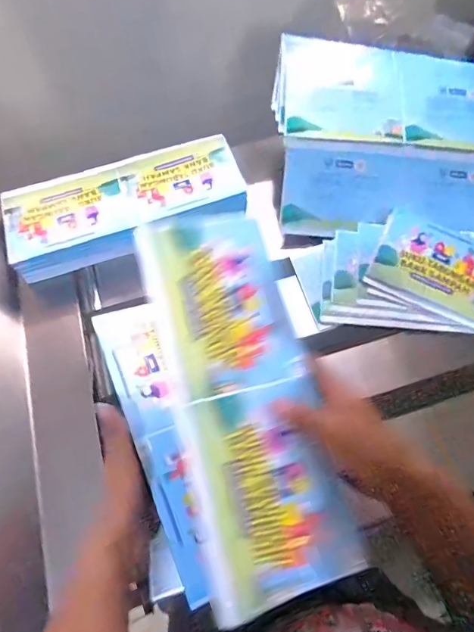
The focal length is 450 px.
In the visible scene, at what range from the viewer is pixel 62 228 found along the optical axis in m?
0.568

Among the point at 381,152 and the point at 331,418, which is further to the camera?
the point at 381,152

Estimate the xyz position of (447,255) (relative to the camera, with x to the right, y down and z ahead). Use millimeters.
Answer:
(272, -79, 567)

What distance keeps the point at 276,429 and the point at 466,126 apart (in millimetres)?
486

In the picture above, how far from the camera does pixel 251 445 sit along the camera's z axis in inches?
13.98

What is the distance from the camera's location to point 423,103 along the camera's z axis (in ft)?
1.894

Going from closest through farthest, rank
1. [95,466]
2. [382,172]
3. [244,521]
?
[244,521], [95,466], [382,172]

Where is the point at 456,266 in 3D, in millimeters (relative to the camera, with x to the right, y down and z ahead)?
(280, -64, 561)

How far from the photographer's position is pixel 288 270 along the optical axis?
23.35 inches

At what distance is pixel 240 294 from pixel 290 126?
0.296m

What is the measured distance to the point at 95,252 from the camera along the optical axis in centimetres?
56.2

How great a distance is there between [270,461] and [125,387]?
0.200 meters

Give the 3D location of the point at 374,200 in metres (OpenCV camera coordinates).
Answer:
(0.185, -0.157, 0.592)

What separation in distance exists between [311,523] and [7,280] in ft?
1.587

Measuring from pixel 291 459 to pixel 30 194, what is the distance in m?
0.488

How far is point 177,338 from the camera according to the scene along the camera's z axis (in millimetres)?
363

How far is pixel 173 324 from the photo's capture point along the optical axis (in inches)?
14.32

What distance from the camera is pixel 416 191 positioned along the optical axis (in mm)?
586

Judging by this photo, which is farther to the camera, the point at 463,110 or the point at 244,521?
the point at 463,110

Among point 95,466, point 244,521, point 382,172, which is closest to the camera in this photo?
point 244,521

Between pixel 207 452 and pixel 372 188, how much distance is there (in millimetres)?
418

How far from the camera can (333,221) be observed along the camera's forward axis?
59.6 centimetres

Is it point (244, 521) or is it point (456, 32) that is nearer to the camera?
point (244, 521)
